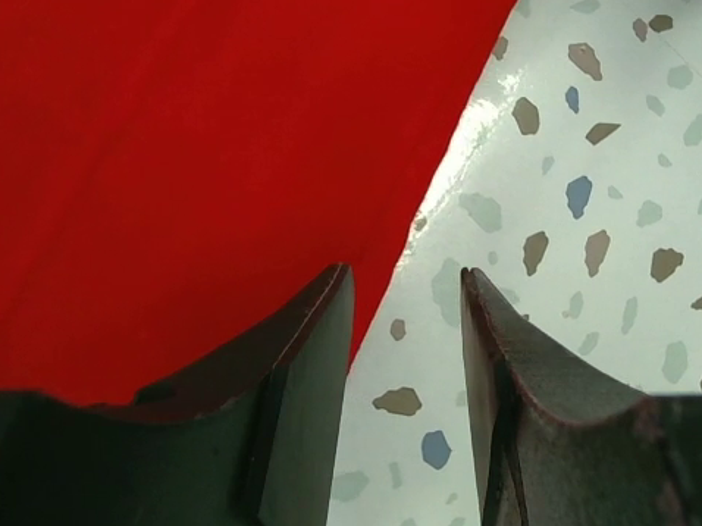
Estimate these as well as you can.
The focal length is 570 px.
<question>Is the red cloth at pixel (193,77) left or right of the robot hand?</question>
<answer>For alignment with the red cloth at pixel (193,77), the direction of travel is left.</answer>
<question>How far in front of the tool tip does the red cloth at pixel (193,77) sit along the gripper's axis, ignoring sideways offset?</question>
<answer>Projected onto the approach axis, the distance from the fingertips to the red cloth at pixel (193,77) comes to 7.7 cm.</answer>
